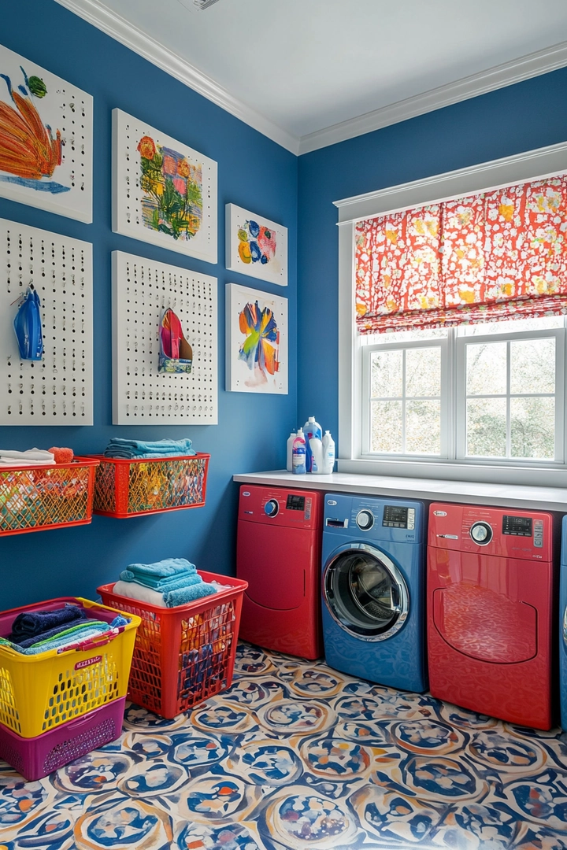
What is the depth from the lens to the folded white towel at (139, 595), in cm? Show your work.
Edges: (112, 588), (165, 603)
Real size parallel to the image plane ≈ 22.0 cm
Apparent size = √((165 − 112)² + (603 − 588)²) = 55 px
Focal length ≈ 580 px
Distance from the camera = focal length × real size / apparent size = 580 × 22.0 / 55 = 232.0 cm
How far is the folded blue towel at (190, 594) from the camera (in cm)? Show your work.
Edges: (164, 601), (216, 587)
Real size parallel to the image plane ≈ 21.3 cm
Apparent size = √((216 − 164)² + (601 − 587)²) = 54 px
Distance from the camera = focal length × real size / apparent size = 580 × 21.3 / 54 = 228.8 cm
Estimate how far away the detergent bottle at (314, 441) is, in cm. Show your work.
Edges: (311, 416), (316, 473)
Real size parallel to the image plane ≈ 33.1 cm
Apparent size = √((316 − 311)² + (473 − 416)²) = 57 px
Distance from the camera = focal length × real size / apparent size = 580 × 33.1 / 57 = 336.8 cm
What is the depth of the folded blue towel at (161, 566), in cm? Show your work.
Edges: (131, 572), (192, 563)
Real size parallel to the image plane ≈ 25.2 cm
Apparent size = √((192 − 131)² + (572 − 563)²) = 62 px
Distance from the camera = focal length × real size / apparent size = 580 × 25.2 / 62 = 235.7 cm
